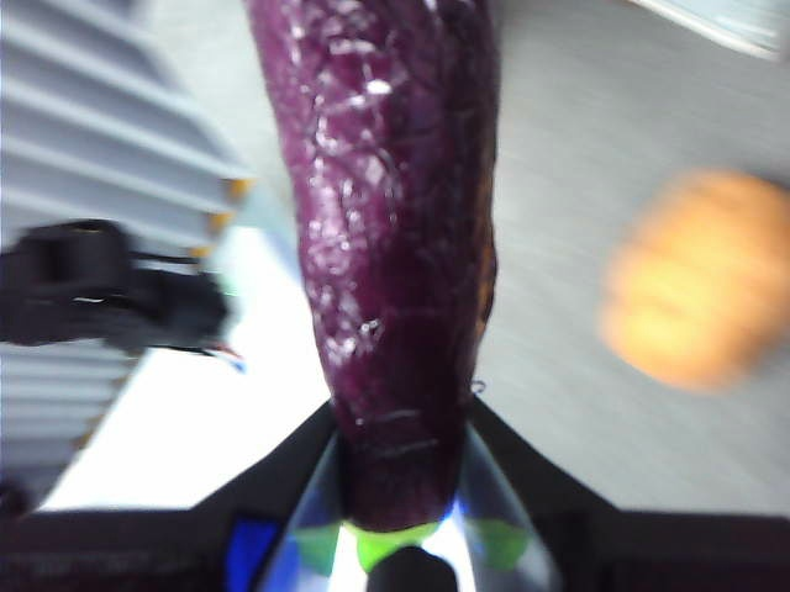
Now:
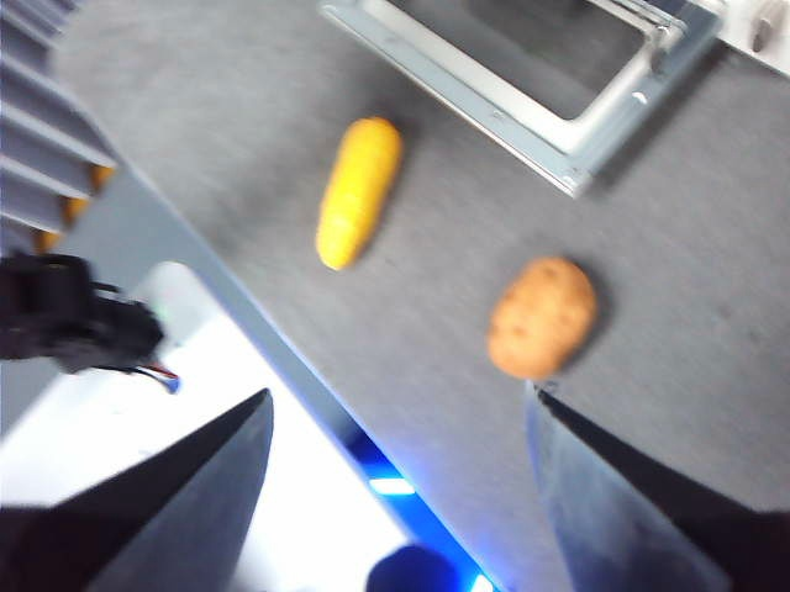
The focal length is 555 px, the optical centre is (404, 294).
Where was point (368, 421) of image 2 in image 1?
hidden
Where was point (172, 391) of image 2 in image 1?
[239, 371]
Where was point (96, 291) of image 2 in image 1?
[139, 261]
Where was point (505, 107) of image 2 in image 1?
out of view
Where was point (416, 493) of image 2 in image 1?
hidden
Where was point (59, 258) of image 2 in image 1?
[92, 222]
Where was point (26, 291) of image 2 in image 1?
[50, 261]
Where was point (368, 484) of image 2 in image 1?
hidden
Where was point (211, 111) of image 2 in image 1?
hidden
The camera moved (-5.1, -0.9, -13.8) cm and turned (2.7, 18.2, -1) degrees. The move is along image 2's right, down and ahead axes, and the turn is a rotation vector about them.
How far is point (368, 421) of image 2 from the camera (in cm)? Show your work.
Match in image 1: hidden, so can't triangulate
Depth ≈ 46.2 cm
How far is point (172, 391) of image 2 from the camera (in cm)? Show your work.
Match in image 1: (239, 371)
Lens distortion: small
Without the rotation = (239, 371) rotated by (-2.7, -18.2, 1) degrees = (14, 408)
Disparity in x = 14 − 172 = -158 px
Pixels from centre = 14 − 404 = -390 px
Depth = (focal length × move right − pixels from centre × move ahead) / disparity = (555 × (-5.1) − (-390) × (-13.8)) / (-158) = (-2830.5 − 5382) / (-158) = -8212.5 / (-158) = 52.0 cm
